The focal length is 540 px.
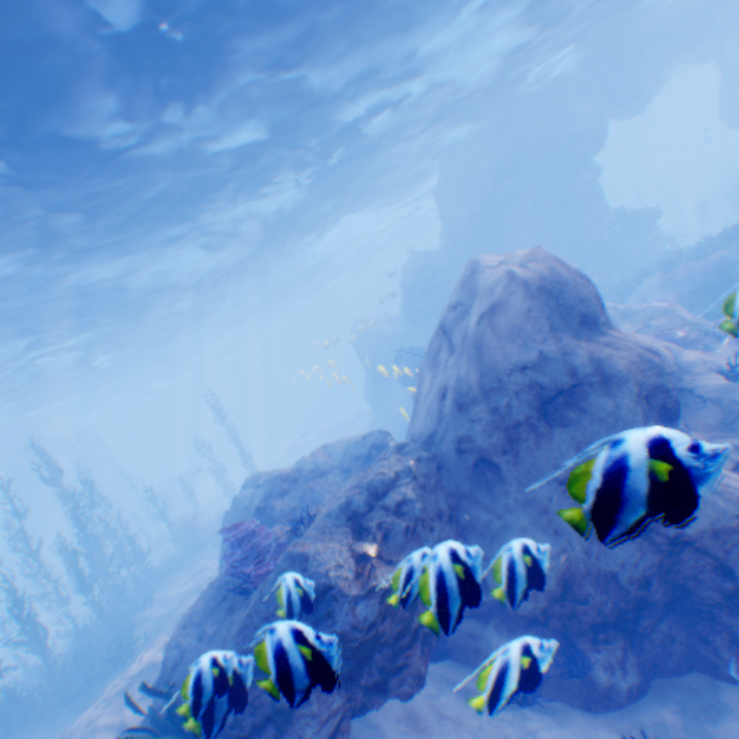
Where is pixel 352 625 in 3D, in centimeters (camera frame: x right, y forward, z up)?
(-19, 548, -267)

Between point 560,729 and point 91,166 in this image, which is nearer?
point 560,729

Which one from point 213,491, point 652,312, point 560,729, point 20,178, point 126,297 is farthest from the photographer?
point 213,491

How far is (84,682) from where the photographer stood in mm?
15919

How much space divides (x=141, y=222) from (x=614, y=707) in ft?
60.7

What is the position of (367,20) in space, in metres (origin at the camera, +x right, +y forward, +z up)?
(-0.10, 14.44, 9.16)

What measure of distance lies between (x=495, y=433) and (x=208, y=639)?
17.7 feet

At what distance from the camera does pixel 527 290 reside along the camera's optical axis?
805 cm

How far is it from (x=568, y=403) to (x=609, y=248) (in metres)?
26.8

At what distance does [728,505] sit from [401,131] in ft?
71.3

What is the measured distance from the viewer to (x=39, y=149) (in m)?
11.9

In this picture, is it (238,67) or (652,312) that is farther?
(652,312)

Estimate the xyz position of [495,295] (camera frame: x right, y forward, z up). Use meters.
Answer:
(1.86, 8.22, 1.09)

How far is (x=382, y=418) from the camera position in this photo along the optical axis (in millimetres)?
31921

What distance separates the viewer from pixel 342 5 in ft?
43.3

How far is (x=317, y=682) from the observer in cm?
245

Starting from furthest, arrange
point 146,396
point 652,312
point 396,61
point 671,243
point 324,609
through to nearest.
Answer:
point 146,396 > point 671,243 > point 396,61 > point 652,312 > point 324,609

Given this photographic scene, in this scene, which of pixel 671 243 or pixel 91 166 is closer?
pixel 91 166

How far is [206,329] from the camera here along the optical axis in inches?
1784

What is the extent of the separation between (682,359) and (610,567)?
5.80 meters

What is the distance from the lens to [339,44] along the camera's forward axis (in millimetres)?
14730

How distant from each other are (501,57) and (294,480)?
1957cm

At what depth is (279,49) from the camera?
1341 cm
